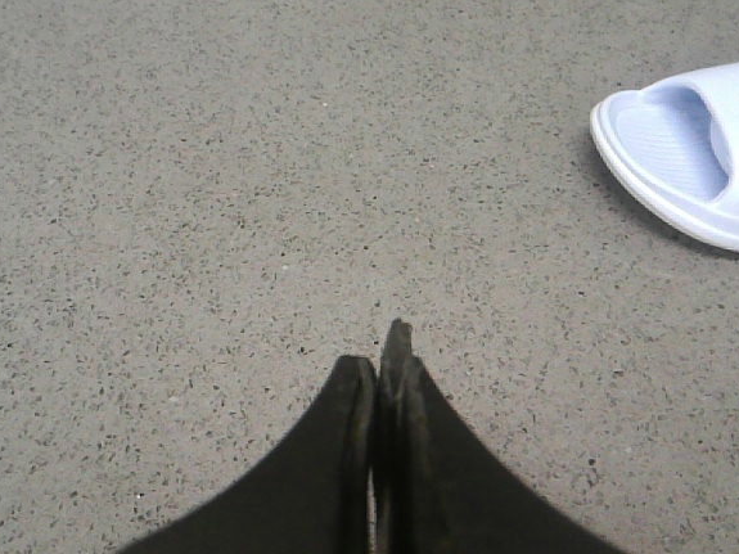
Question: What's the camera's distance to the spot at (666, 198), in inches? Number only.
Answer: 11.2

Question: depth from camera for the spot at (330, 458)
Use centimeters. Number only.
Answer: 8.2

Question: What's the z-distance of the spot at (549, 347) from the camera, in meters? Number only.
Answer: 0.277

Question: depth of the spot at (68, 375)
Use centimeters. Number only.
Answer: 28.2

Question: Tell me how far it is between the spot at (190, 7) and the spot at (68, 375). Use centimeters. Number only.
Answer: 27.1

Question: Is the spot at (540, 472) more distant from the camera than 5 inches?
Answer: yes

